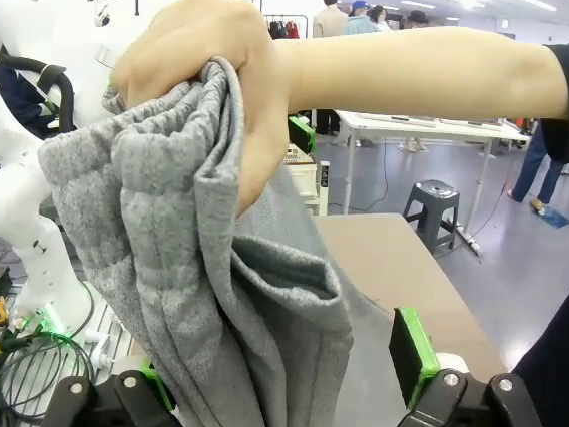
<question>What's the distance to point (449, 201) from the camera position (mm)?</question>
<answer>Approximately 2096 millimeters</answer>
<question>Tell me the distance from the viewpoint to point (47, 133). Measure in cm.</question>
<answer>Approximately 221.7 centimeters</answer>
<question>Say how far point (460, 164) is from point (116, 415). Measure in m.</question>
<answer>Approximately 4.215 meters</answer>
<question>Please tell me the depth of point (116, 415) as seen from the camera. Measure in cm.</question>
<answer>Approximately 8.3 centimeters</answer>
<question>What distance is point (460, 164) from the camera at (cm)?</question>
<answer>Approximately 373.3 centimeters</answer>
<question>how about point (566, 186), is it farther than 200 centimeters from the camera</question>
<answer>Yes</answer>
